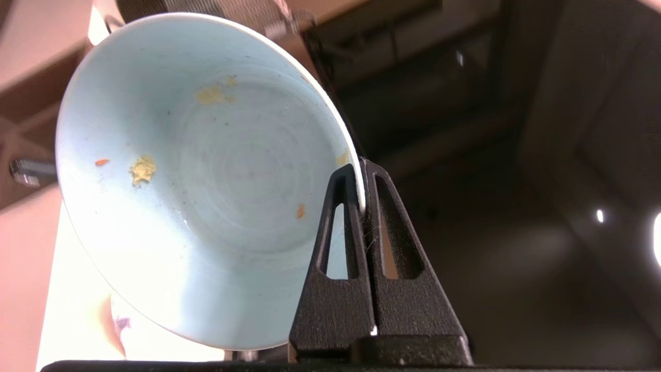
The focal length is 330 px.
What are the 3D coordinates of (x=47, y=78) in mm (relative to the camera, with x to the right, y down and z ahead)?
(-609, -238, 714)

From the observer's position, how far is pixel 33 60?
0.723m

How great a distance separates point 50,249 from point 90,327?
11.7 centimetres

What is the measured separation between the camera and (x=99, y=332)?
452mm

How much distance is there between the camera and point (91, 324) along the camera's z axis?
447 millimetres

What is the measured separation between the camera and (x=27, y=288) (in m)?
0.405

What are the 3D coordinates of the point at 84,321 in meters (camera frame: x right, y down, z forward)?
(-0.325, 0.175, 0.440)

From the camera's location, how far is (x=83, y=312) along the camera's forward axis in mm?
446

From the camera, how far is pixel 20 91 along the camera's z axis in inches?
28.37

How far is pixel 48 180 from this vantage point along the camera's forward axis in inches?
19.23

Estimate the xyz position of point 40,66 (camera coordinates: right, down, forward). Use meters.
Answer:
(-0.614, -0.259, 0.703)

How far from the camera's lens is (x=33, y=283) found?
408mm

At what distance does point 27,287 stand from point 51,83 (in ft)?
1.727

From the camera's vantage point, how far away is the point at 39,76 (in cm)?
70.9

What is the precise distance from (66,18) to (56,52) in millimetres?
133

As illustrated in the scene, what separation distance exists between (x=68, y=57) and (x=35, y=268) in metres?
0.500
